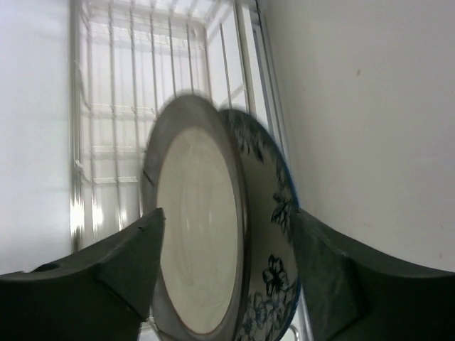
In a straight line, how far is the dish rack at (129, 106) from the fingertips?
29.8 cm.
